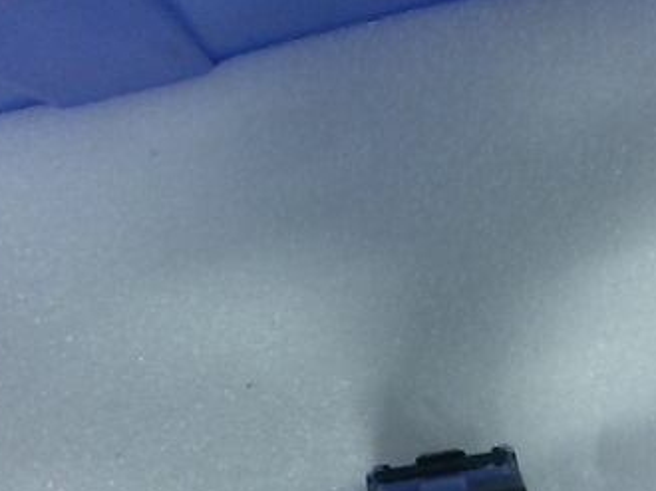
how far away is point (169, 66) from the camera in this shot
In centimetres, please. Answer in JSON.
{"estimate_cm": 18.0}
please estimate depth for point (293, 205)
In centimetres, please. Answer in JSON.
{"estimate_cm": 19.7}
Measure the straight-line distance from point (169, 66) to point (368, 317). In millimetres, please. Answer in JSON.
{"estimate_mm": 66}
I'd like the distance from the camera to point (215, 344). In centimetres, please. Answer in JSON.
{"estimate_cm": 19.8}
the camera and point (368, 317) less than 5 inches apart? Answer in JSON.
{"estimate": false}
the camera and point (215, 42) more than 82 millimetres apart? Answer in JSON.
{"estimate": true}
